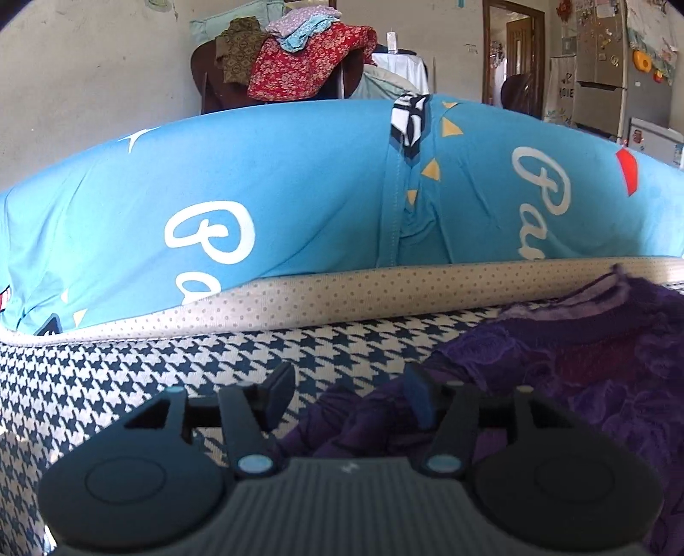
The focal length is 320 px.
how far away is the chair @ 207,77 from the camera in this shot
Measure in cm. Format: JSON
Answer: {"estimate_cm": 91.0}
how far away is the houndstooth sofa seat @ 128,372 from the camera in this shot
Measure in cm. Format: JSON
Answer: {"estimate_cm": 21.1}
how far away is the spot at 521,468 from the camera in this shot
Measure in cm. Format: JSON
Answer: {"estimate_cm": 5.3}
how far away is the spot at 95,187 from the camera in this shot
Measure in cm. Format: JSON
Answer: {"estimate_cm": 21.4}
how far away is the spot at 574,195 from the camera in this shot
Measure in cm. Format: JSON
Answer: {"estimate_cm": 26.5}
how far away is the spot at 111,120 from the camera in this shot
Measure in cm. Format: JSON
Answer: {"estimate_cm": 64.3}
